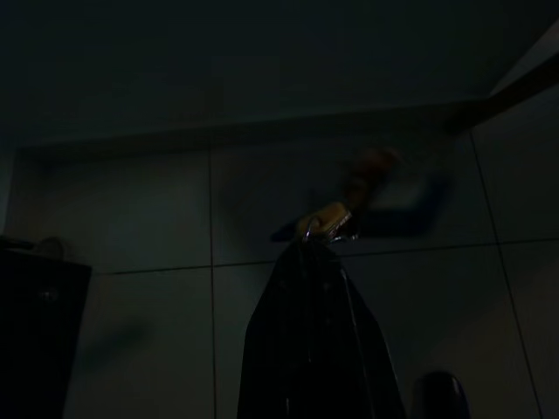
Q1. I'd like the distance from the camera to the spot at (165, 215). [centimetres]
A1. about 77.9 centimetres

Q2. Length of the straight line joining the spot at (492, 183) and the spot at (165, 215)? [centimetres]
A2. about 71.9 centimetres

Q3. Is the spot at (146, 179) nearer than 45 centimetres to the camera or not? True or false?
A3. false

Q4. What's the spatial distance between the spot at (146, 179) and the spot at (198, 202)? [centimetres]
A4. about 13.9 centimetres

